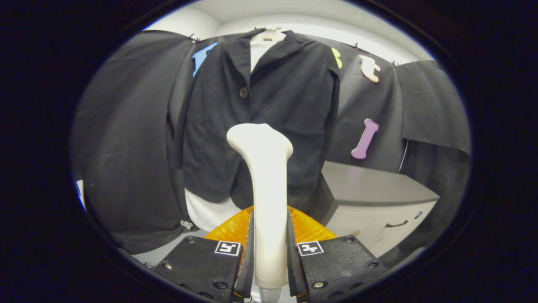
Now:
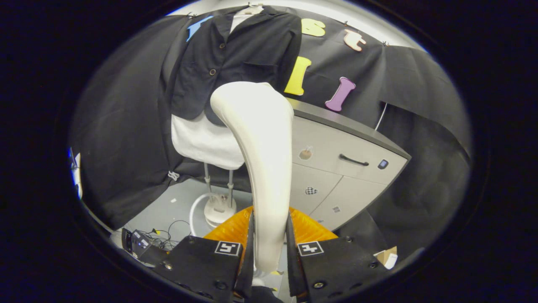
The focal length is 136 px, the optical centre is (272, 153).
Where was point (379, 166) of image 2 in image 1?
[415, 217]
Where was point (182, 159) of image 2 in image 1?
hidden
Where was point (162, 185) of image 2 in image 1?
[174, 231]
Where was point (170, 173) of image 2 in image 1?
[182, 222]
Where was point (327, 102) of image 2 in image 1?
[353, 152]
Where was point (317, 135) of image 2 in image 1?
[373, 218]
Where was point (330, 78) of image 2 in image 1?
[354, 122]
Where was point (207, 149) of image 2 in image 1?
hidden
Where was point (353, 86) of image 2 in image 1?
[376, 127]
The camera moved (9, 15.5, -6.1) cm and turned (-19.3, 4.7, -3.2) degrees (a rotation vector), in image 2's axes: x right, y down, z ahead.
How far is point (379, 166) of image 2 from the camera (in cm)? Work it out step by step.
Same point in image 1: (415, 217)
Lens distortion: too large to triangulate
Estimated depth ≈ 34.9 cm
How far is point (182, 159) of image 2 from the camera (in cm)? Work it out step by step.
Same point in image 1: hidden, so can't triangulate
Estimated depth ≈ 125.4 cm
